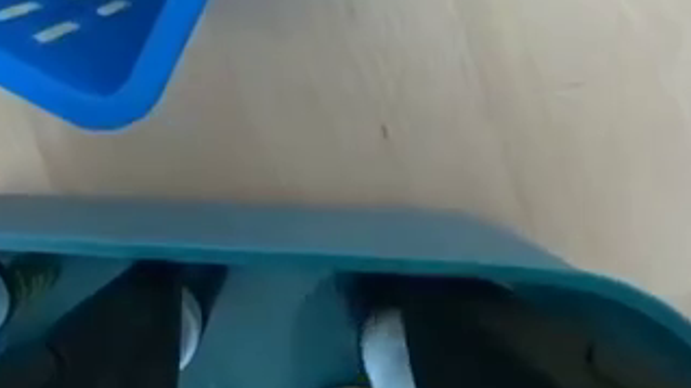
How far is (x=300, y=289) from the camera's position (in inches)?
5.97

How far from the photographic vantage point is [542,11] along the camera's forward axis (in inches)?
5.72

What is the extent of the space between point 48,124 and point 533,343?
0.370 ft

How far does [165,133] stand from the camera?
0.485ft

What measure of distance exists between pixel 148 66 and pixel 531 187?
93 millimetres

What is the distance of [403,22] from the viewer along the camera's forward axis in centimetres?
14.5

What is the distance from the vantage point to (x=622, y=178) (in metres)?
0.154

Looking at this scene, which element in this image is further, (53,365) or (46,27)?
(46,27)

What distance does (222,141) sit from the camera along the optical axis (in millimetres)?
149

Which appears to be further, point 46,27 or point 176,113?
point 176,113

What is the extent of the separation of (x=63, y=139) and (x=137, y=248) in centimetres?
7.0

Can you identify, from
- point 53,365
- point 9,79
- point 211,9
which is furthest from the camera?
point 211,9

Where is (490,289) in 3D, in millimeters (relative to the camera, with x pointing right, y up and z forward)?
(18, -12, 93)

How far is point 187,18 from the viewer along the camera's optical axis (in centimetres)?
8.6

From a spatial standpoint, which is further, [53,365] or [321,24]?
[321,24]

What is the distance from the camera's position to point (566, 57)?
148 millimetres

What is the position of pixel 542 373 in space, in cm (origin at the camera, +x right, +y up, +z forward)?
(1.8, -1.7, 7.2)

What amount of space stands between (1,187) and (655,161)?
0.140 metres

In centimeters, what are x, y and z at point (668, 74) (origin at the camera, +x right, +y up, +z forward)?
(6.3, 2.4, 15.0)

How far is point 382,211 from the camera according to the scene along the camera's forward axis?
149 mm

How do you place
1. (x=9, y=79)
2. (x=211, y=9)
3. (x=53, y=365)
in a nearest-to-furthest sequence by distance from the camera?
(x=53, y=365), (x=9, y=79), (x=211, y=9)

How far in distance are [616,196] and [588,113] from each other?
1.8 centimetres

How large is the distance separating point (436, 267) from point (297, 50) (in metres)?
0.069
